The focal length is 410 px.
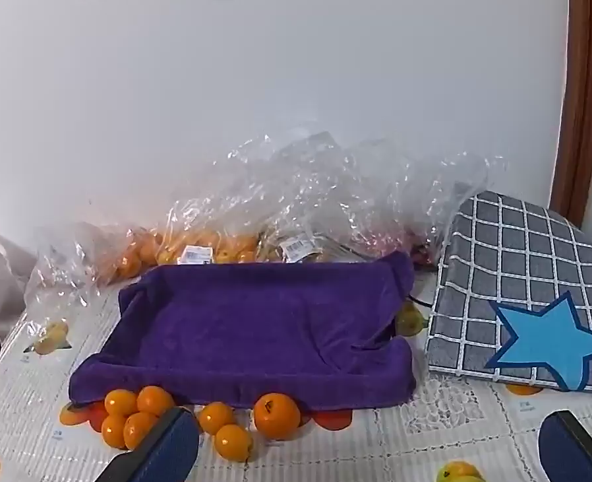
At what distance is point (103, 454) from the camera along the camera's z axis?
334 millimetres

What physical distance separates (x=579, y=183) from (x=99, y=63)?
0.880 meters

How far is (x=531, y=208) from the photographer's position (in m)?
0.547

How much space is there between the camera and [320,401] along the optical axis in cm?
36.0

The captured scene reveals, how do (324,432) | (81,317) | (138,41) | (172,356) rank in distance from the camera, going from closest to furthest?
1. (324,432)
2. (172,356)
3. (81,317)
4. (138,41)

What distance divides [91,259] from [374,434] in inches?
19.03

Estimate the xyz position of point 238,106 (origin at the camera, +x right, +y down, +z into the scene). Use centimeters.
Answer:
(-9.8, -22.0, 63.9)

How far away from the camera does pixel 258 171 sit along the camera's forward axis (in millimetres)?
640

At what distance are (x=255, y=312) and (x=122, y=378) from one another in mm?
190

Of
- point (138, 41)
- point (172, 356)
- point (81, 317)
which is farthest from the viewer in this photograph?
point (138, 41)

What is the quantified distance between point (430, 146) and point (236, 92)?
13.18 inches

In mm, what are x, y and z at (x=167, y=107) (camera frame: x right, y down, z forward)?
(-222, -227, 639)

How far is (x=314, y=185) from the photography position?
61.6cm

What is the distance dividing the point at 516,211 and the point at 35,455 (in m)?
0.709

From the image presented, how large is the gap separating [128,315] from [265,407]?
24.2 centimetres

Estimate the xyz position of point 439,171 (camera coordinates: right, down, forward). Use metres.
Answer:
(0.189, -0.097, 0.518)

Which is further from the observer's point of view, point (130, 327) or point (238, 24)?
point (238, 24)

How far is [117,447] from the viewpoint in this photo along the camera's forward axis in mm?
332

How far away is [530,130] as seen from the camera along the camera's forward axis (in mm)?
627

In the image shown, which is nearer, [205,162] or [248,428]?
[248,428]

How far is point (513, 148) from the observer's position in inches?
25.36

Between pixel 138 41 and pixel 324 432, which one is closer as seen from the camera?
pixel 324 432

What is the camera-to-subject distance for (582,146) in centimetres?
58.0
